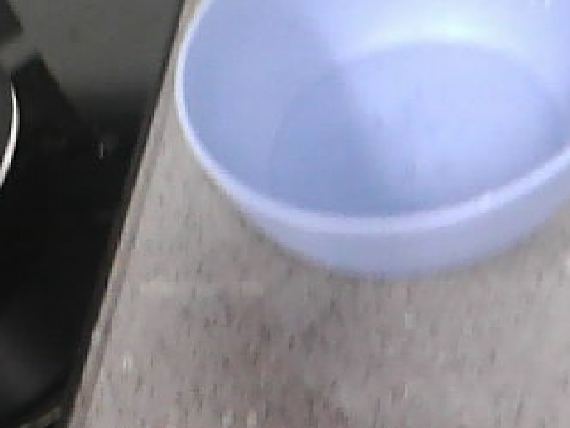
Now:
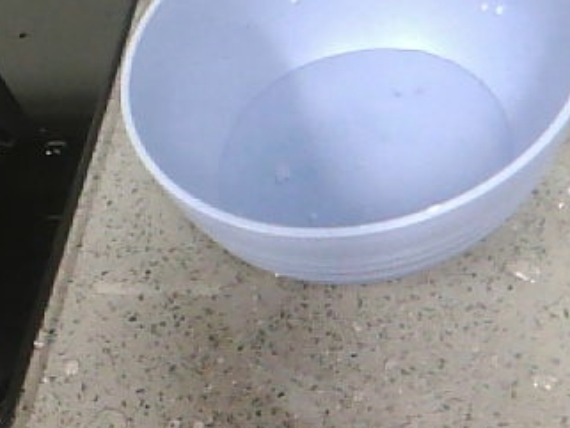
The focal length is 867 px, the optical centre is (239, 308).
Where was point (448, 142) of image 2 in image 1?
[497, 135]
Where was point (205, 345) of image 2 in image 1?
[257, 338]
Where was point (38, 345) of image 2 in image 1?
[95, 340]
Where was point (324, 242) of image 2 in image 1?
[374, 239]
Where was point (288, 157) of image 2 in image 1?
[336, 152]
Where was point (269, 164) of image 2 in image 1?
[316, 159]
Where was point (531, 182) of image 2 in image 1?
out of view
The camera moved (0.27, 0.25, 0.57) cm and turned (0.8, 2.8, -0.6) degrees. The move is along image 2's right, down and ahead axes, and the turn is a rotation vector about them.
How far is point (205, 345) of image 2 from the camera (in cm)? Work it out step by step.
In image 1: (257, 338)
Lens distortion: small
Corrected for the turn = (257, 338) rotated by (-0.8, -2.8, 0.6) degrees = (214, 350)
Shift in x = 214 - 205 = 9 px, too small to triangulate
Depth: about 31.6 cm
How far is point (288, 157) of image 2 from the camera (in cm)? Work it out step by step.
In image 1: (336, 152)
Lens distortion: small
Corrected for the turn = (336, 152) rotated by (-0.8, -2.8, 0.6) degrees = (295, 166)
Shift in y = 166 - 157 = 9 px, too small to triangulate
Depth: about 33.6 cm
